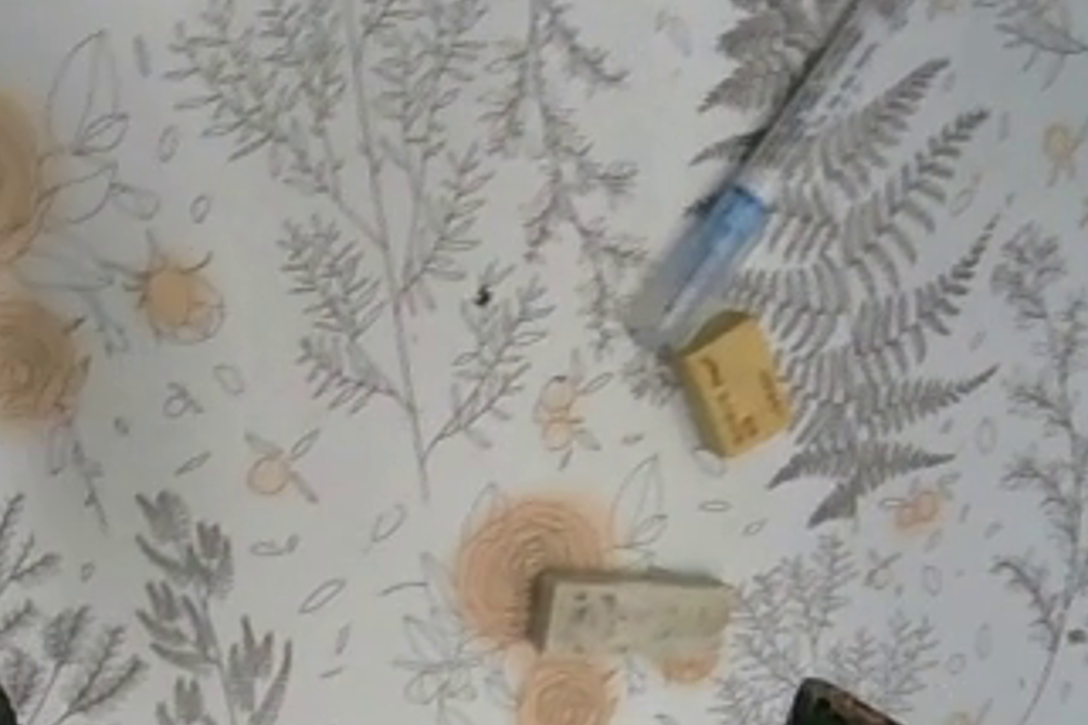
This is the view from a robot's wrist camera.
**Question:** What's the depth to the yellow block seen at <730, 377>, in centimetres? Say it as you would aloud.
**Answer:** Thirty-four centimetres

**Question:** Does the yellow block seen at <730, 377> measure wider than 6 centimetres across? (yes/no)
**Answer:** No

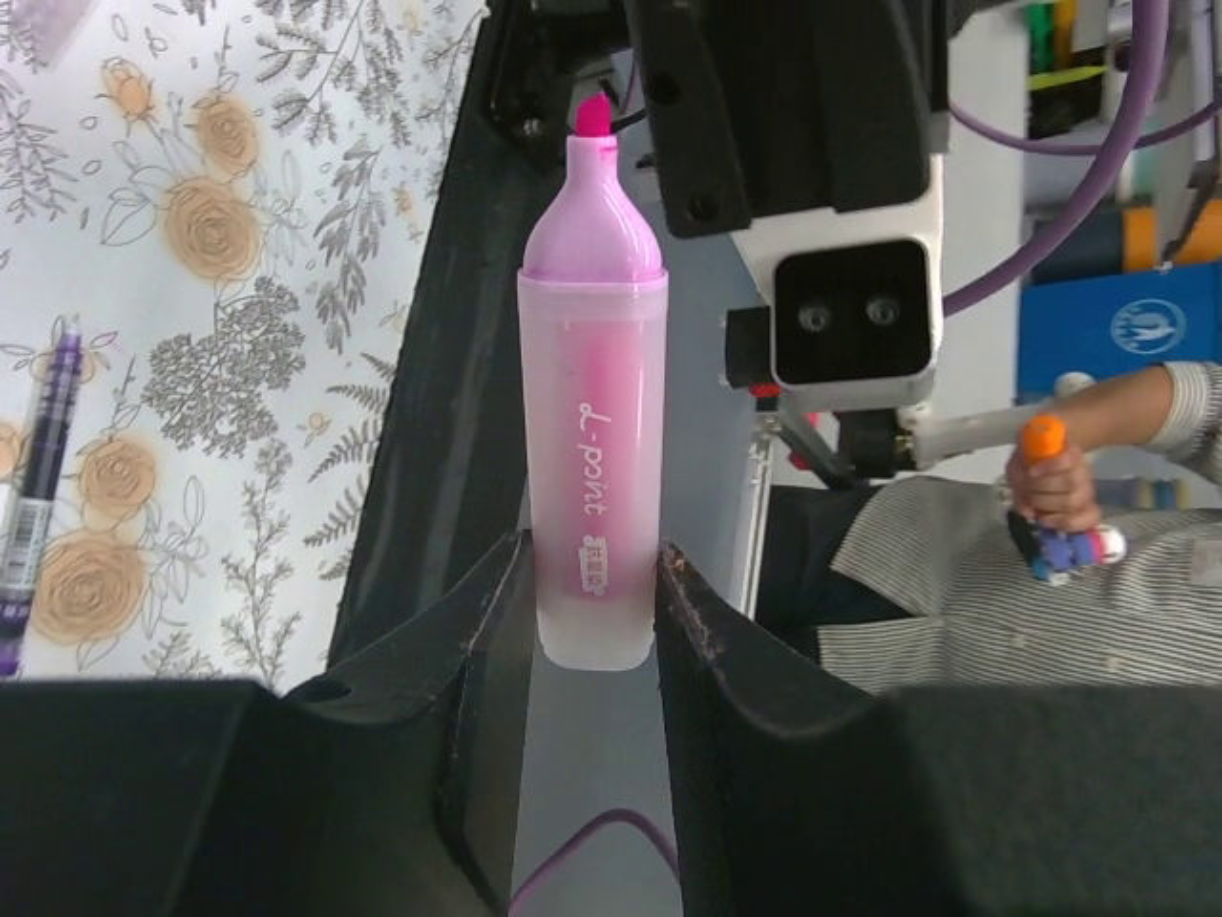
**Question:** What's the depth to the purple-and-grey pen seen at <31, 501>, in centimetres? Say it as you would aloud.
**Answer:** Twenty-five centimetres

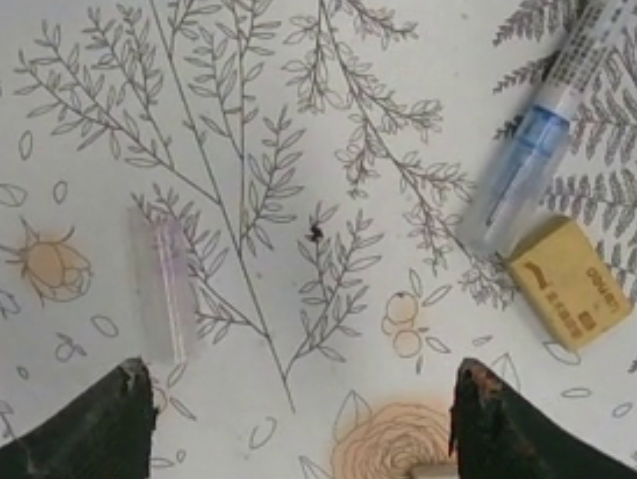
**Question:** What's the depth to the yellow block seen at <559, 273>, in centimetres? Say it as you would aloud.
**Answer:** Twenty-five centimetres

